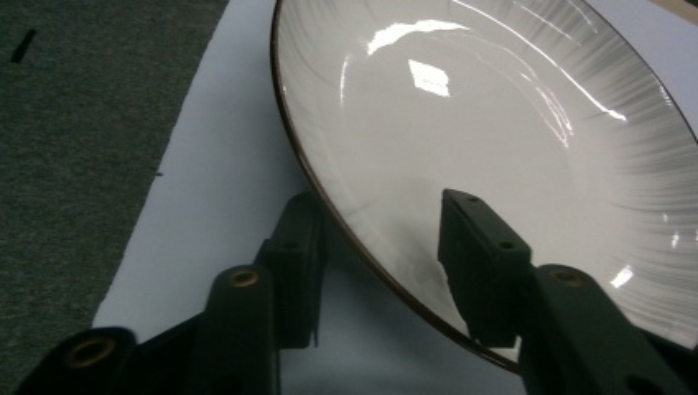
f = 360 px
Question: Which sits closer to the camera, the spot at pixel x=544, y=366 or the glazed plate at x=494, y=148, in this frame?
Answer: the spot at pixel x=544, y=366

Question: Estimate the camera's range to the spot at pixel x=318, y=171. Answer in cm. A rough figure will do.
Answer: 10 centimeters

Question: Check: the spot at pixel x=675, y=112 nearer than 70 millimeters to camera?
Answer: no

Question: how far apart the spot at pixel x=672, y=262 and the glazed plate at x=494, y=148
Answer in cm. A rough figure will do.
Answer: 8 centimeters

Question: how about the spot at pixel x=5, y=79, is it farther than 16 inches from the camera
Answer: yes

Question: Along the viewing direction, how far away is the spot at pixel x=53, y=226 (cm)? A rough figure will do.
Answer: 65 centimeters

